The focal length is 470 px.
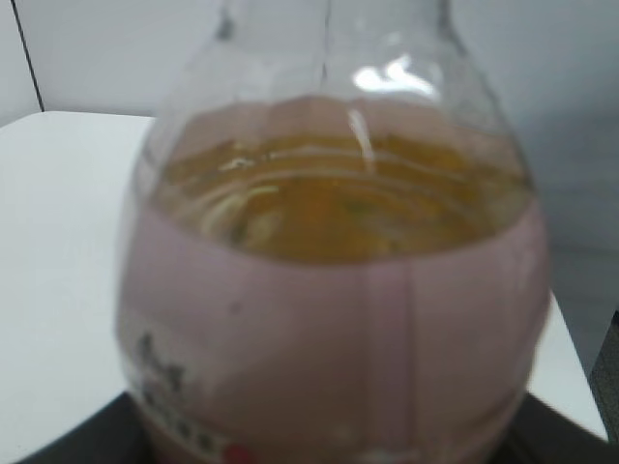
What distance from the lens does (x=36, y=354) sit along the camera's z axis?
24.4 cm

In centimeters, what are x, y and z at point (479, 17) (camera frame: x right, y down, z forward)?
(14.5, -16.9, 41.0)

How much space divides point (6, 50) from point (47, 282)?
37.2cm

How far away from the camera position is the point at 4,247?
0.327 meters

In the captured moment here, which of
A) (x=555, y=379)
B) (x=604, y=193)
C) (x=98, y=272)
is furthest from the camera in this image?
(x=604, y=193)

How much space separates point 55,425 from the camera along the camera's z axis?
0.207 metres

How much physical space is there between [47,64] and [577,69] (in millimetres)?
551

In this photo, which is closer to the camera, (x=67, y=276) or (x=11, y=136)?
(x=67, y=276)

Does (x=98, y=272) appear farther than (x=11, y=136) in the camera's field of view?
No

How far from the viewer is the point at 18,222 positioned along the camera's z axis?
35.3 cm

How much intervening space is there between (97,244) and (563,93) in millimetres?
400

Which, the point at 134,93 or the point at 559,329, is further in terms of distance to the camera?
the point at 134,93

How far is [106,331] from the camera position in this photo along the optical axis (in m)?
0.257

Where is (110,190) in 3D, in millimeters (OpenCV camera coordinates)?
(-164, -21, 394)

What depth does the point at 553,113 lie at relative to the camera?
0.431 meters

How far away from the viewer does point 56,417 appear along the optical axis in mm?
211

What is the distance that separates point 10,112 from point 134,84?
155 mm

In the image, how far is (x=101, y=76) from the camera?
54.3 centimetres

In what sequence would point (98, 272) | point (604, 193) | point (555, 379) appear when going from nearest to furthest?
point (555, 379) < point (98, 272) < point (604, 193)

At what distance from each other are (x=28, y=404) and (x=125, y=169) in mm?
250

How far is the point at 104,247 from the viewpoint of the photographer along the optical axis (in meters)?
0.325

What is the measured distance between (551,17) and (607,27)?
4.3cm

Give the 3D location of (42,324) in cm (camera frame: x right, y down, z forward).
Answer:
(-14.6, 5.9, 26.3)
